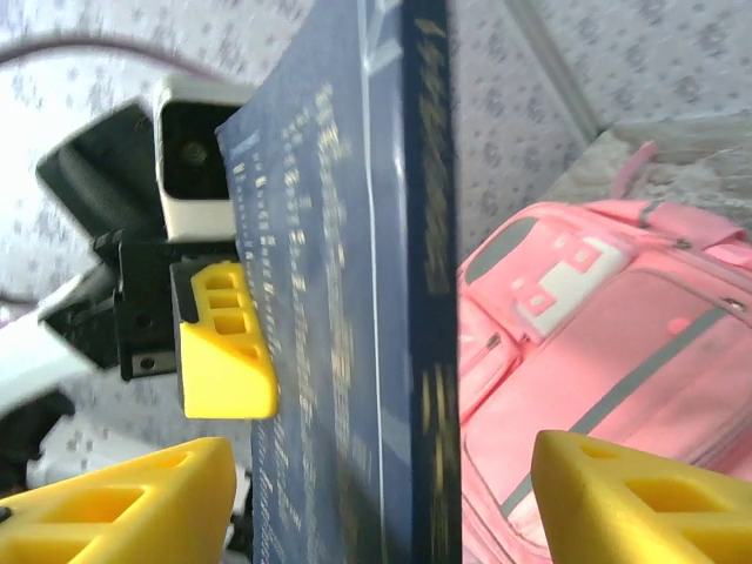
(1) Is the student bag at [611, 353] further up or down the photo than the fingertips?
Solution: up
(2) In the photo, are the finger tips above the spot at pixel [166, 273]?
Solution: no
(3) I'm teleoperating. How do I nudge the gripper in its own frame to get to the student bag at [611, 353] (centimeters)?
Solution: 17.4 centimetres to the right; 12.0 centimetres down; 21.5 centimetres forward
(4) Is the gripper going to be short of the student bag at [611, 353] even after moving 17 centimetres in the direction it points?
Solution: yes
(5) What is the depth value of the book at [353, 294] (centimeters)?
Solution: 7.6 centimetres
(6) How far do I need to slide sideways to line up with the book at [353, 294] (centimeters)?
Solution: 0.5 centimetres to the left
